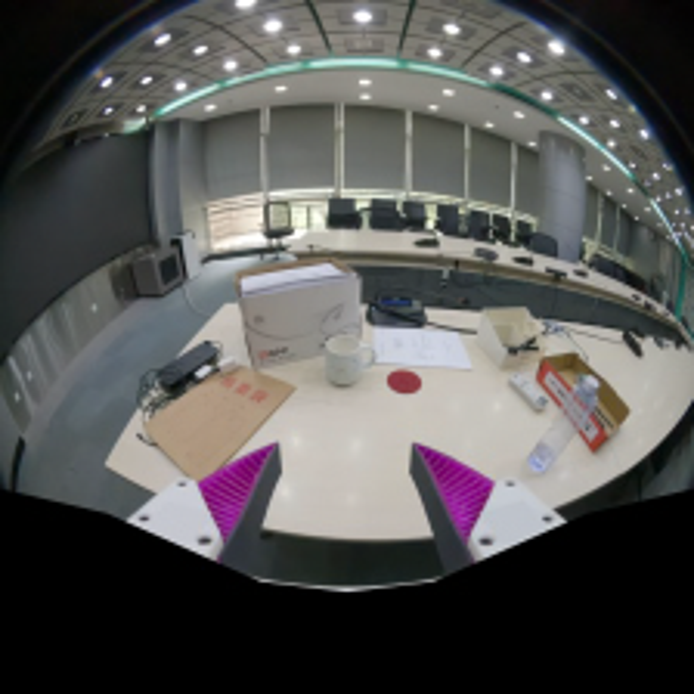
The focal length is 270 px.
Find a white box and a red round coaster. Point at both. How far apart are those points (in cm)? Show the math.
White box: pixel (286, 323), depth ~ 67.1 cm
Red round coaster: pixel (401, 382), depth ~ 67.9 cm
Offset in the image plane ~ 32.7 cm
Depth offset = 67.9 - 67.1 = 0.8 cm
Distance = sqrt(offset in the image plane**2 + depth offset**2) = sqrt(32.7**2 + 0.8**2) = 32.7 cm
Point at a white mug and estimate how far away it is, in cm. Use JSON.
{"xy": [345, 364], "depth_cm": 62.2}
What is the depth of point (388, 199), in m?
4.615
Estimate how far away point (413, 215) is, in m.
4.693
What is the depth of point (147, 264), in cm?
283.7
